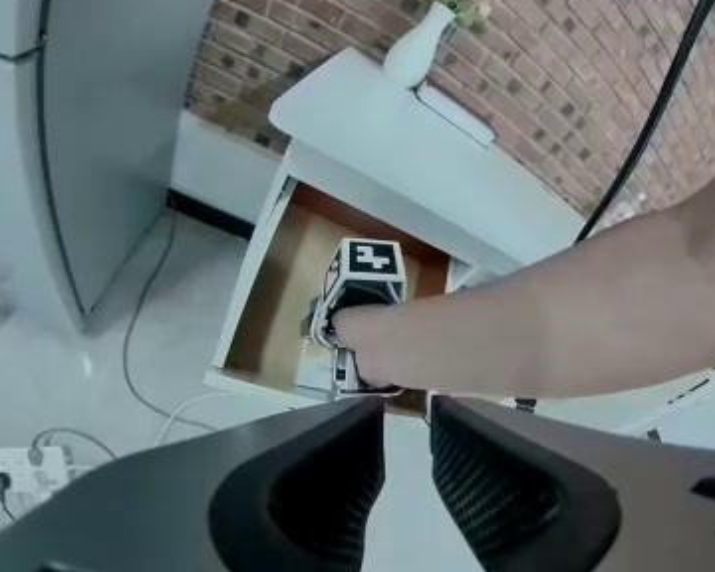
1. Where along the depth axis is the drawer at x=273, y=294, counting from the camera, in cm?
approx. 47.5 cm
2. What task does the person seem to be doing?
Reaching into a drawer with a hand-held device
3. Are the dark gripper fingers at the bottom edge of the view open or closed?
The gripper is open, with a gap between its two fingers.
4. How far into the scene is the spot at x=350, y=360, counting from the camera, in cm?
approx. 30.7 cm
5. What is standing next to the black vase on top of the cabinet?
The vase is white, not black; a white, box-like object lies beside it
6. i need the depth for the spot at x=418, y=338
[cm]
approx. 23.7 cm
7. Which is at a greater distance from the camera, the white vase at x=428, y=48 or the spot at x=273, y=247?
the white vase at x=428, y=48
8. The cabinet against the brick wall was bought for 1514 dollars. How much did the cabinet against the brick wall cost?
The cabinet cost 1514 dollars.
